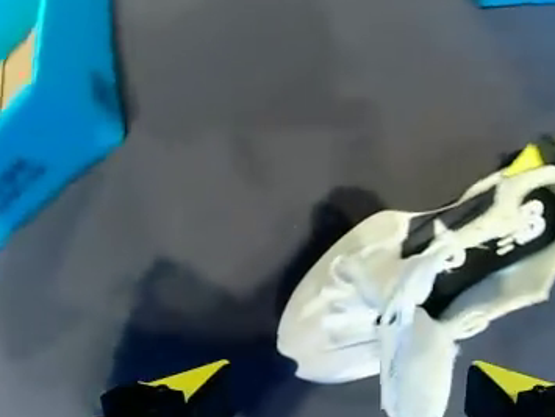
(1) What's the z-distance of the spot at pixel 221,111 from the camera? Give it in inches. Digits only.
Solution: 11.8
(2) What's the depth to the spot at pixel 488,108? Give it in inches. Digits only.
Solution: 10.6
(3) Under 20 inches from the camera, the spot at pixel 296,225? Answer yes or no.
Solution: yes
(4) Could you estimate how far the spot at pixel 532,38 is from the camera? Give it in inches. Digits only.
Solution: 10.6
(5) How distant is the spot at pixel 488,108 from the spot at pixel 221,111? Give it in inches. Digits only.
Solution: 10.2
(6) How far does the camera sit from the spot at pixel 235,288? Give it in inches. Digits only.
Solution: 11.2
